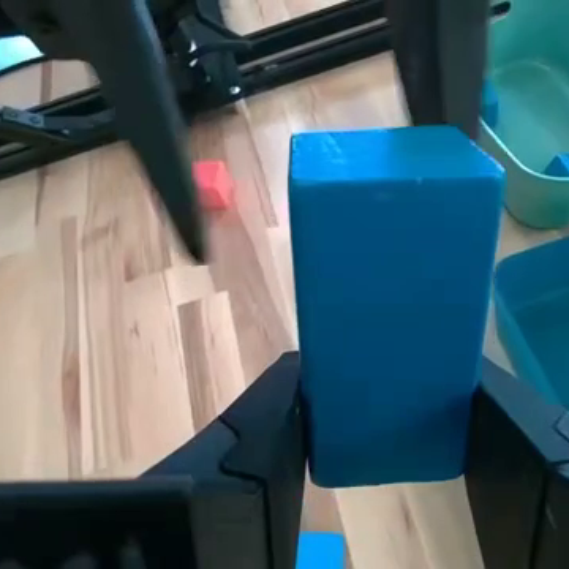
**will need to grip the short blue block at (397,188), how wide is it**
About 2.9 cm

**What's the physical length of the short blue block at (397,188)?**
About 6.4 cm

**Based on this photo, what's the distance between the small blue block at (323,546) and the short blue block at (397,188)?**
About 29.9 cm

